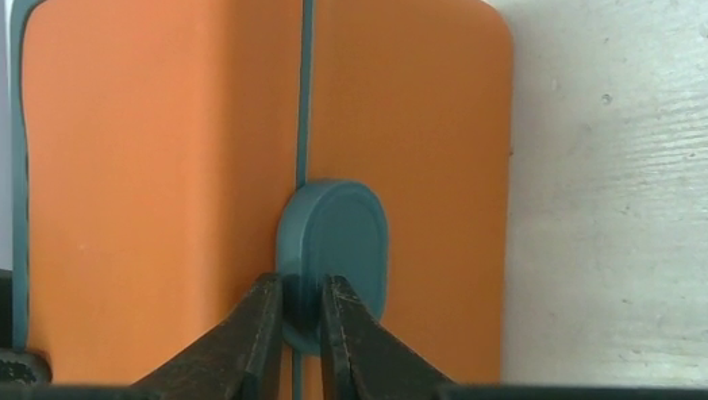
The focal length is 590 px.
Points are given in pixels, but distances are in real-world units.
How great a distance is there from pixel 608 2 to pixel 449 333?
0.453 feet

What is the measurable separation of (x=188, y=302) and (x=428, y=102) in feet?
0.346

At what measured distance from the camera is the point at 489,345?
0.245m

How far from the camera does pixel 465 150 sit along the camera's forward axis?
0.731 feet

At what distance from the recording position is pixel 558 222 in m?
0.241

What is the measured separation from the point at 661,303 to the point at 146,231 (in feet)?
0.587

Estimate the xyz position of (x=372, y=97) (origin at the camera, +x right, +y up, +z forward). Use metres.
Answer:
(0.005, 0.030, 0.178)

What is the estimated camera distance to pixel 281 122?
152 millimetres

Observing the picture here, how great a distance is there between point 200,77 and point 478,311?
0.488 feet

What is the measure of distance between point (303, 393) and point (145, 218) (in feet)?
0.212

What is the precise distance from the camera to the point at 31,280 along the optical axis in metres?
0.214

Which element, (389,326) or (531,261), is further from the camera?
(531,261)

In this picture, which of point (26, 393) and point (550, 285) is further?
point (550, 285)

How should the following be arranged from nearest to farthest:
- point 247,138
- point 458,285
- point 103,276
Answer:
point 247,138, point 103,276, point 458,285

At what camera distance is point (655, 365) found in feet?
0.712

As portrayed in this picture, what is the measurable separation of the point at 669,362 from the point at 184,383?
195 mm

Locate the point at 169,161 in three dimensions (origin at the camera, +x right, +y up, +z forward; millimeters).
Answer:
(-48, 10, 151)

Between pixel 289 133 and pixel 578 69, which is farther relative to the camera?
pixel 578 69

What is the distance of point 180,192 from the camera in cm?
14.8

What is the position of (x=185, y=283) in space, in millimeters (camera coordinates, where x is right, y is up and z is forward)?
(-43, -21, 148)

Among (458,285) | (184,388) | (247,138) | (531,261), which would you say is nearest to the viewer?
(184,388)

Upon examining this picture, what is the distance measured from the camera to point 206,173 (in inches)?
5.60

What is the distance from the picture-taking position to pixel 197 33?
14.2cm
